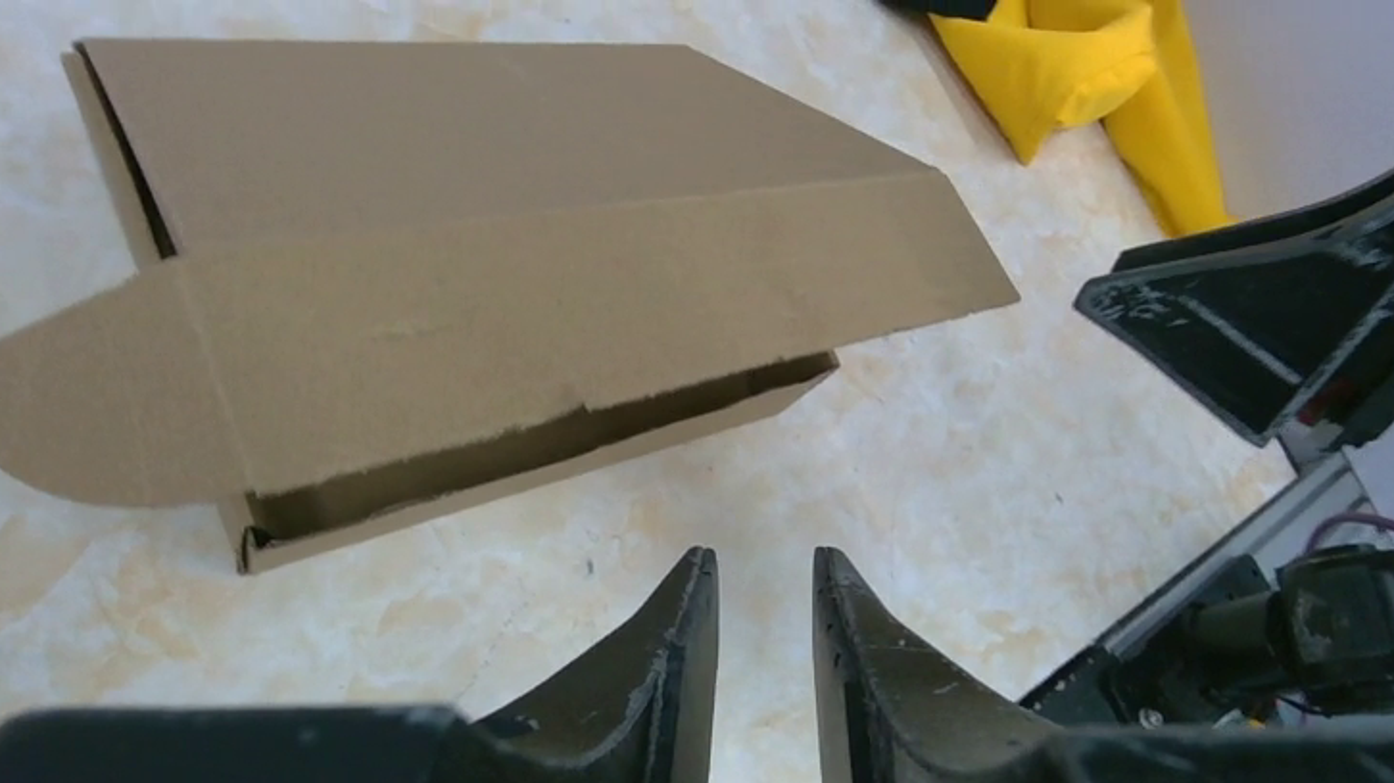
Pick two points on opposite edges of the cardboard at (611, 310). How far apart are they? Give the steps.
Real span ~ 24.3 cm
Endpoints: (74, 304), (965, 314)
Apparent span = sqrt((965 - 74)**2 + (314 - 304)**2) = 891 px
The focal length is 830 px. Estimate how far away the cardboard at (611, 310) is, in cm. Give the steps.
Depth = focal length * real span / apparent span = 830 * 24.3 / 891 = 22.6 cm
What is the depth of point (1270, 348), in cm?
26.2
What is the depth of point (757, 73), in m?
0.531
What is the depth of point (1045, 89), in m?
0.578
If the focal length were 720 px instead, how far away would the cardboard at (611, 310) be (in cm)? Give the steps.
Depth = focal length * real span / apparent span = 720 * 24.3 / 891 = 19.6 cm
